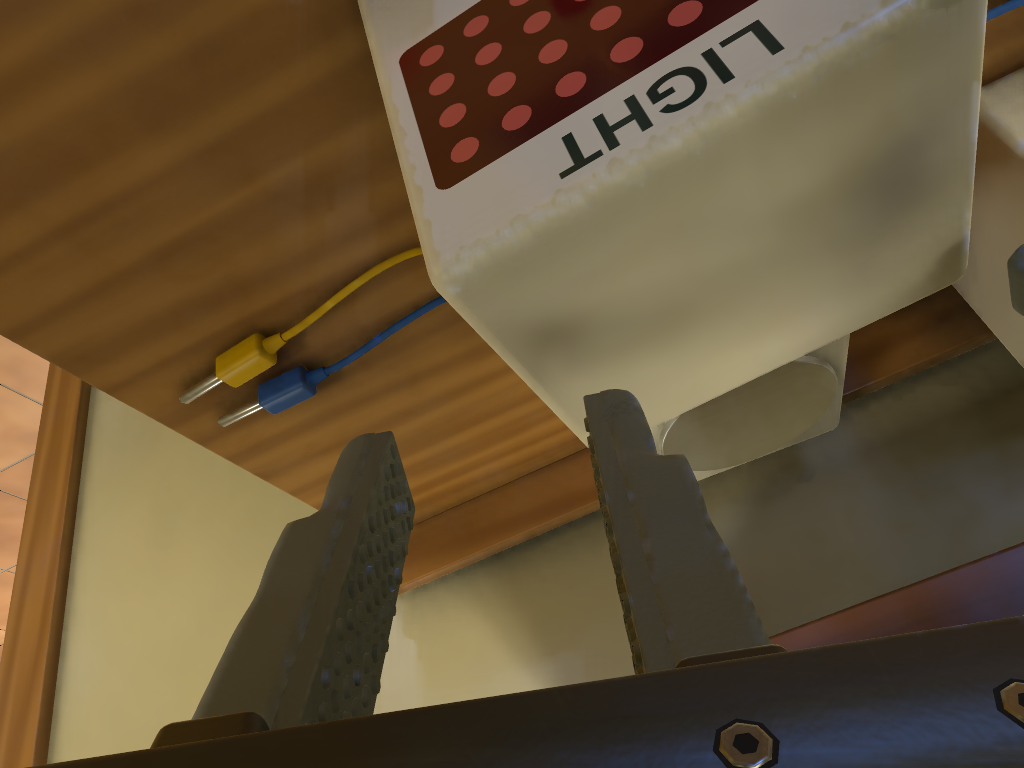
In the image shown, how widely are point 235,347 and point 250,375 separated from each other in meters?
0.016

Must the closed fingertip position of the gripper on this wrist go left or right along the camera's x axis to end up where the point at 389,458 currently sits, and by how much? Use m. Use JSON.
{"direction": "left", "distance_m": 0.021}

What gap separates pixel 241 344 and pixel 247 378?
1.8 centimetres

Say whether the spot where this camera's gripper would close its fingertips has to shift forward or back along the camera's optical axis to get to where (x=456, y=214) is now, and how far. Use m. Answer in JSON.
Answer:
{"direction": "forward", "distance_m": 0.020}

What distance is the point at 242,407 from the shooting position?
40.3 centimetres

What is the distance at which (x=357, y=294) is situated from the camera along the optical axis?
36.8cm

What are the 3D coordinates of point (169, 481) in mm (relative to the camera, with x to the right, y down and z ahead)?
(-356, 101, 756)

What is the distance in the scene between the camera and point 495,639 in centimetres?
53.4

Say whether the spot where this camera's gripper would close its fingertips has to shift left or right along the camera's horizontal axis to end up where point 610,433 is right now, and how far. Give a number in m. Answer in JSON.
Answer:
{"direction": "right", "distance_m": 0.021}

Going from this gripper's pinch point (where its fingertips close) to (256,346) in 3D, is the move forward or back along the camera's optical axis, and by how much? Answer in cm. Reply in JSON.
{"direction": "forward", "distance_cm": 21.2}

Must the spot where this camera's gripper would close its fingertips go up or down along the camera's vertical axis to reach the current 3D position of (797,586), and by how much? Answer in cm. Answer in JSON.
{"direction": "down", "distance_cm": 11.6}

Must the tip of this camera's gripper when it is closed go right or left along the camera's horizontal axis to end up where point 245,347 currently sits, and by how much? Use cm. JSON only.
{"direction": "left", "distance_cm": 13.1}

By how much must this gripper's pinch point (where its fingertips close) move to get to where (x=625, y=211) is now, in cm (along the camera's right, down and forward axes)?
(2.9, -5.3, 1.1)

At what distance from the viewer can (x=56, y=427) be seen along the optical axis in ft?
2.814

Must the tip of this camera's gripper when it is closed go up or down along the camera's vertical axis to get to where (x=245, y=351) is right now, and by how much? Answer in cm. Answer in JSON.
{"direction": "up", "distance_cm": 3.1}

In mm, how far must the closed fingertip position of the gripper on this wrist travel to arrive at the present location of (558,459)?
404

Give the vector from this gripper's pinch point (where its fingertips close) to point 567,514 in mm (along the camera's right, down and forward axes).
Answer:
(43, 80, 376)

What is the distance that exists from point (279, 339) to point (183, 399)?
6.6cm

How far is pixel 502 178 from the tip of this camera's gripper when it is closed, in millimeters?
65

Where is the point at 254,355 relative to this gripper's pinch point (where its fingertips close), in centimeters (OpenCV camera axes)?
(-12.5, -2.9, 21.1)
